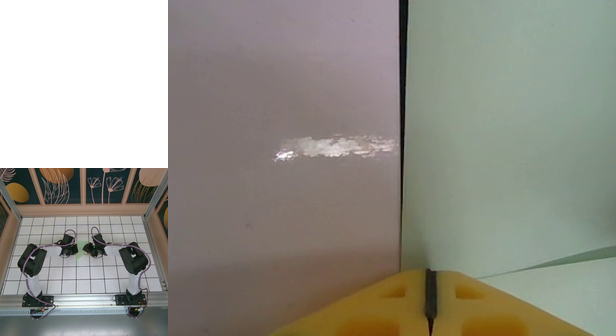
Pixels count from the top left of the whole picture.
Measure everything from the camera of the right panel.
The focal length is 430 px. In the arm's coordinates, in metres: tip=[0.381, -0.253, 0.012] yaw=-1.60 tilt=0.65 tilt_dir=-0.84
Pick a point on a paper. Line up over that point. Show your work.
Paper: pixel (547, 79)
Going straight down, the gripper lands at: (424, 287)
Offset right in the picture: about 0.034 m
Offset up in the picture: about 0.047 m
Picture right, in the arm's axes = (cos(yaw), sin(yaw)) = (cos(-1.60), sin(-1.60)) = (-0.029, -1.000)
Picture up, in the arm's axes = (-sin(yaw), cos(yaw)) = (1.000, -0.029)
Move = offset right * picture right + offset up * picture up = 0.034 * (-0.029, -1.000) + 0.047 * (1.000, -0.029) = (0.046, -0.035) m
New position = tip + move = (0.381, -0.253) + (0.046, -0.035) = (0.427, -0.288) m
Length of the move = sqrt(0.046^2 + (-0.035)^2) = 0.058 m
Lined up to begin with (within 0.02 m)? 0.058 >= 0.02, so no
